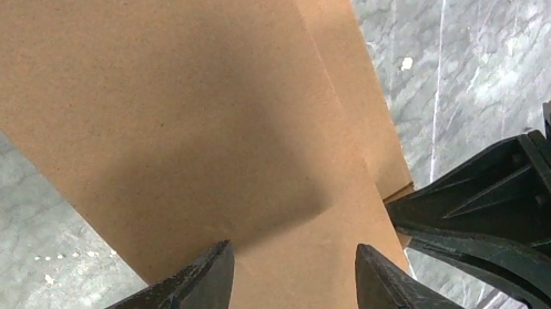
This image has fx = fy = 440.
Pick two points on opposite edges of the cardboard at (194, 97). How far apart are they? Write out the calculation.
True size ≈ 9.0 cm
Edge pixels: (77, 208), (295, 2)
Apparent size = √((295 − 77)² + (208 − 2)²) = 300 px
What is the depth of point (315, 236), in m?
0.169
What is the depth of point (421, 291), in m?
0.101
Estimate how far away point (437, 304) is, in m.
0.092
